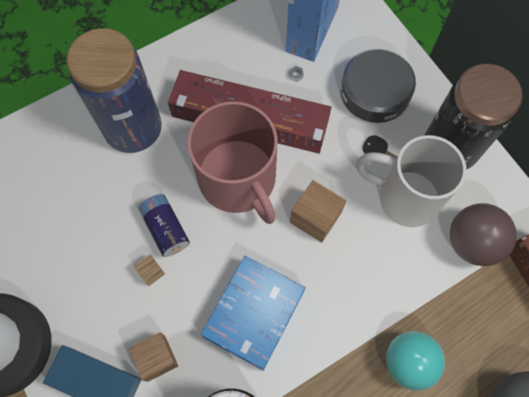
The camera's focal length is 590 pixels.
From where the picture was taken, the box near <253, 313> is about 604 millimeters away.
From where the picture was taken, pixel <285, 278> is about 616 millimeters away.
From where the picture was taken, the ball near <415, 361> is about 563 millimeters away.
